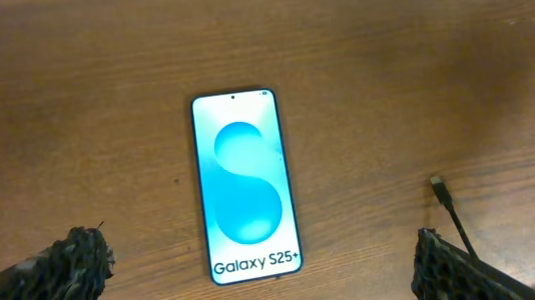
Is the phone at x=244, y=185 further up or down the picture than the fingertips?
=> up
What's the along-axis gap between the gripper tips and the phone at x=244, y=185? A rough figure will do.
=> approx. 0.16 m
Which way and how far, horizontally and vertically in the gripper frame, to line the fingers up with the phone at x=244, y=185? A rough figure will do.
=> left 0.02 m, down 0.09 m
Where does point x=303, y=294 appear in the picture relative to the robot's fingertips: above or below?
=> below
